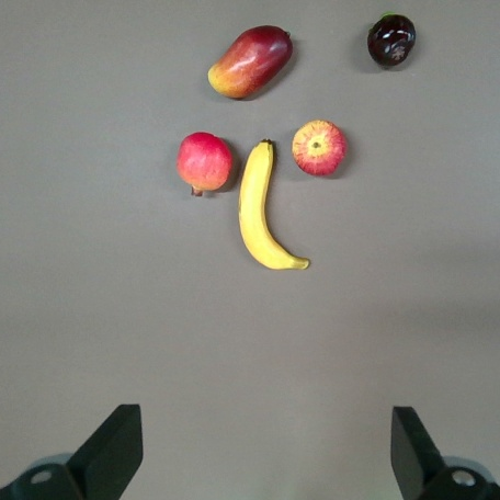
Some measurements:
| forward gap from fingertips along the gripper's pointing direction to the apple at (319, 145) | 40.6 cm |
| side offset from the fingertips to the apple at (319, 145) | 4.4 cm right |
| the apple at (319, 145) up/down from approach axis (gripper frame) | 18.7 cm up |
